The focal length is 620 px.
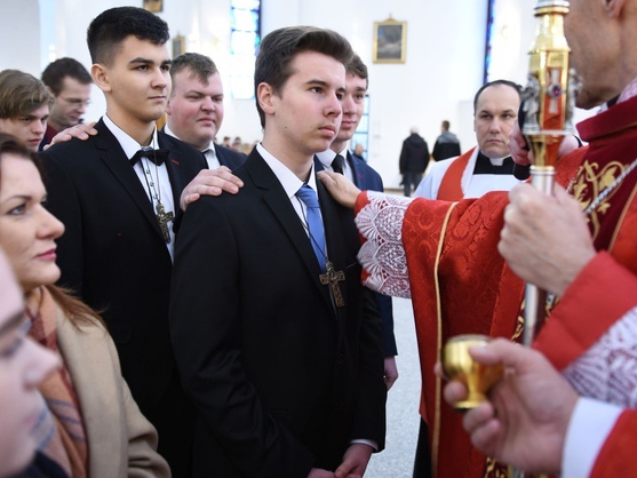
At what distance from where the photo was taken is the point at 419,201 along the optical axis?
1.91 metres

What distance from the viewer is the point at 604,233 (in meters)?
1.33

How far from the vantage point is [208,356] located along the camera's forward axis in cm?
172

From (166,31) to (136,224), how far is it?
38.3 inches

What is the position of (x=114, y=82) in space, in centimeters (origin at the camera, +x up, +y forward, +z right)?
(64, 250, -83)

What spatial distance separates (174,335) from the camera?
1.78m

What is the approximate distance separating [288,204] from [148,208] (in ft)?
2.19

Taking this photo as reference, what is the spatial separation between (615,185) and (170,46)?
16.0m

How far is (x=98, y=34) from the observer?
256 cm

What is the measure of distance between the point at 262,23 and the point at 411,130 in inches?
226

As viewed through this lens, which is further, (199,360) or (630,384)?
(199,360)

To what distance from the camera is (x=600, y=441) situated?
102cm

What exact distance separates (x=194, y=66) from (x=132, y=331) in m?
2.16

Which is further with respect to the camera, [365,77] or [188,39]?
[188,39]

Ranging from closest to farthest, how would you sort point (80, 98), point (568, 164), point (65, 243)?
point (568, 164)
point (65, 243)
point (80, 98)

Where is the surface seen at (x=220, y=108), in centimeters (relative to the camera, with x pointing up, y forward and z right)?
(86, 401, -64)

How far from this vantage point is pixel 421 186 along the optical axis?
4.25 m

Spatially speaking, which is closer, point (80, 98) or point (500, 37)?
point (80, 98)

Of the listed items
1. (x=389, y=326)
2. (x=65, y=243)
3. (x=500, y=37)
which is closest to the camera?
(x=65, y=243)

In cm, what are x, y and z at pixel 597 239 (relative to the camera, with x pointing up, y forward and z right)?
(0, 135, 61)

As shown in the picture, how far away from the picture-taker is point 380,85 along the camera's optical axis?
1791 cm

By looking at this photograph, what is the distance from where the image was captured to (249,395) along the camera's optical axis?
1.74 metres

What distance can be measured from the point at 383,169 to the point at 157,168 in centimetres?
1580
